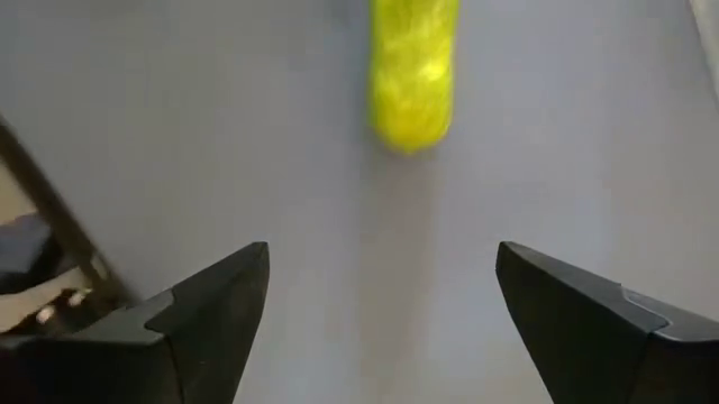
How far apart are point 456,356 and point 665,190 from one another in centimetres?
16.1

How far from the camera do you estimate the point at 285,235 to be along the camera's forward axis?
0.224 metres

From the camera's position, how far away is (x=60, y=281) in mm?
229

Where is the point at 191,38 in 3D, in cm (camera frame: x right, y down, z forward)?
(-9.8, -9.6, 21.3)

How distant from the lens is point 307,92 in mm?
215

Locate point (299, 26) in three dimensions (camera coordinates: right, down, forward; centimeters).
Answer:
(-3.4, -10.2, 21.1)

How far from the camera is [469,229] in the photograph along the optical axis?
22.2 centimetres

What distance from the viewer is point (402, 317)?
0.752 ft

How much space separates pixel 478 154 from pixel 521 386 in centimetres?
15.2

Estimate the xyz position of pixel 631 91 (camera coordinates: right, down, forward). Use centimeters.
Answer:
(15.9, -6.4, 21.1)

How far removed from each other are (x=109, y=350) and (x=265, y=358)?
205 mm

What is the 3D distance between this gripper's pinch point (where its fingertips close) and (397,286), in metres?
0.123

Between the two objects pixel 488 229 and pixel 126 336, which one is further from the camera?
pixel 488 229

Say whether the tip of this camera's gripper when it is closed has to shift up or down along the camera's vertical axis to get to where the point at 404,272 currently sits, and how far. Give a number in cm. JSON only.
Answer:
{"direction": "down", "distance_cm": 2.5}

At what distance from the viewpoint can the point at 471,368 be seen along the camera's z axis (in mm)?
233

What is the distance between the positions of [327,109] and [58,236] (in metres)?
0.185

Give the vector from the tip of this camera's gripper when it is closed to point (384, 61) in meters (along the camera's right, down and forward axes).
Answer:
(0.002, -0.085, 0.064)

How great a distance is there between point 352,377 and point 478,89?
194 mm

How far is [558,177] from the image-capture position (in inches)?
8.56

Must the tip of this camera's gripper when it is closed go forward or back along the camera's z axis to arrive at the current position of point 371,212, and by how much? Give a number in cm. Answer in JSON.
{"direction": "forward", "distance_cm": 11.3}

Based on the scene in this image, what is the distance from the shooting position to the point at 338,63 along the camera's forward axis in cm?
21.3

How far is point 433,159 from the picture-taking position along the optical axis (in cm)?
21.8

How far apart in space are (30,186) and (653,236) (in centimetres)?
38.2

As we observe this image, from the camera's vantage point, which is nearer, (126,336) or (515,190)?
(126,336)

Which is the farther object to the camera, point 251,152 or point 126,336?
point 251,152
